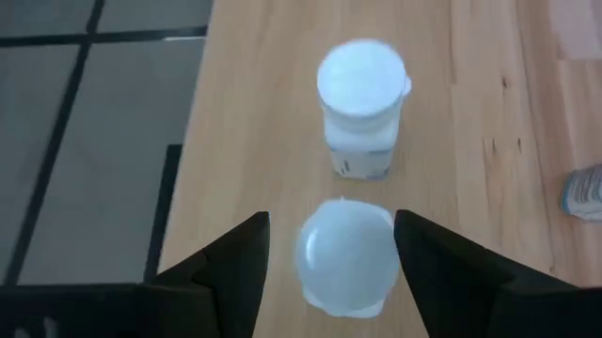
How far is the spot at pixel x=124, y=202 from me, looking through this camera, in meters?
It's 1.218 m away.
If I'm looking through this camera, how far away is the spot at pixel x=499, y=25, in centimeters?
That's 39.0 cm.
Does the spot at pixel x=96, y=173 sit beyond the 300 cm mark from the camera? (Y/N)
N.
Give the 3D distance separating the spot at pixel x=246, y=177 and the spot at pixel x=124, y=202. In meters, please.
Looks like 1.206 m.
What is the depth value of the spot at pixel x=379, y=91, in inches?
Close to 5.0 in.
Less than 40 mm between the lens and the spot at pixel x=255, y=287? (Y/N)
N.
